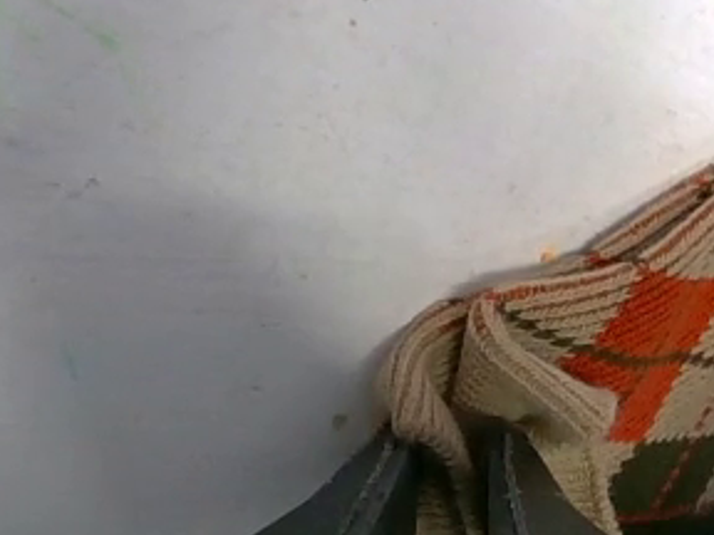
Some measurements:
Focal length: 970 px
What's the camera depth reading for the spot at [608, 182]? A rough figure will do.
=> roughly 0.16 m
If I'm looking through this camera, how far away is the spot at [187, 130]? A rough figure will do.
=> roughly 0.12 m
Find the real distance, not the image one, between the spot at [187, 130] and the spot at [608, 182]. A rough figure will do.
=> roughly 0.07 m
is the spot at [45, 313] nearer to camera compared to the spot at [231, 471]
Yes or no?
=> yes
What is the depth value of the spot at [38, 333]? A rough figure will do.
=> roughly 0.12 m
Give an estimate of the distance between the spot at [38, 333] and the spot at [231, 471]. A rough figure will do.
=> roughly 0.04 m
